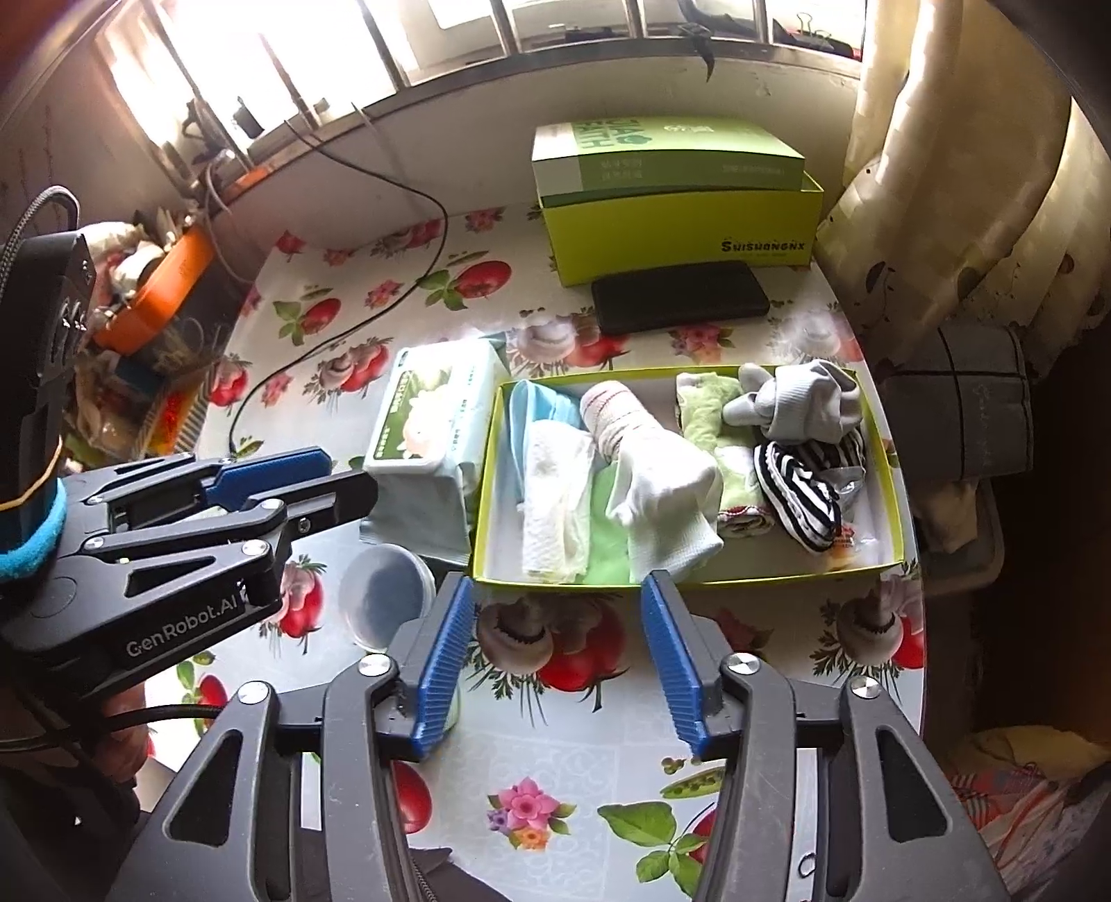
Q1. The rolled striped cloth at (612, 410) and the black-and-white striped sock at (799, 493): which of them is farther from the lens?
A1. Comparing the black-and-white striped sock at (799, 493) and the rolled striped cloth at (612, 410), the more distant object is the rolled striped cloth.

Q2. Measure the width of the folded white towel at (556, 500) from the image.
A2. The true width of the folded white towel at (556, 500) is 4.5 cm.

Q3. So which is further, the white sock at (667, 500) or the pale green cloth at (702, 410)?
A3. Of the white sock at (667, 500) and the pale green cloth at (702, 410), the camera is farther from the pale green cloth.

Q4. Estimate the camera's range to the blue face mask at (535, 410).
A4. The range from the camera to the blue face mask at (535, 410) is 30.0 cm.

Q5. What distance is the folded white towel at (556, 500) from the camera at?
A5. The folded white towel at (556, 500) lies at roughly 26.4 cm from the camera.

